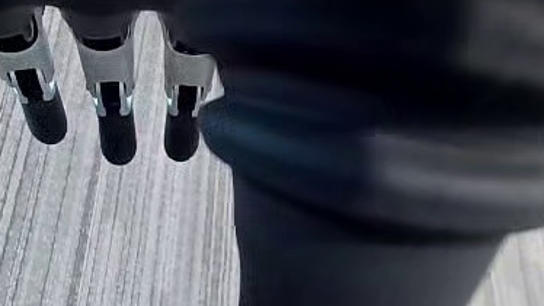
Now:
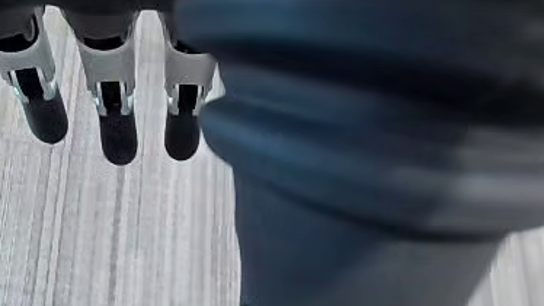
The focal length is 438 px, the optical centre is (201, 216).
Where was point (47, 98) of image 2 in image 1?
on the gripper
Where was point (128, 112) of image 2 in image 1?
on the gripper
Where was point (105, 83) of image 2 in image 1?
on the gripper
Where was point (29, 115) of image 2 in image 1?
on the gripper
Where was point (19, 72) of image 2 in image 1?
on the gripper
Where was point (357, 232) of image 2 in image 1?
on the gripper
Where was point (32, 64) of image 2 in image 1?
on the gripper
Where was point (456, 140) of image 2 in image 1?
on the gripper
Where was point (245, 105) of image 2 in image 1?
on the gripper
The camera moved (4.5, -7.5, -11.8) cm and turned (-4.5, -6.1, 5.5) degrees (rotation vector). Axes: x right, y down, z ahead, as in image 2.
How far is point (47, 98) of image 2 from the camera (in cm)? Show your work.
Same point in image 1: it moves with the camera, so can't triangulate
Depth ≈ 16.0 cm
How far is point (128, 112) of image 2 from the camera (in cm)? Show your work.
Same point in image 1: it moves with the camera, so can't triangulate
Depth ≈ 18.6 cm
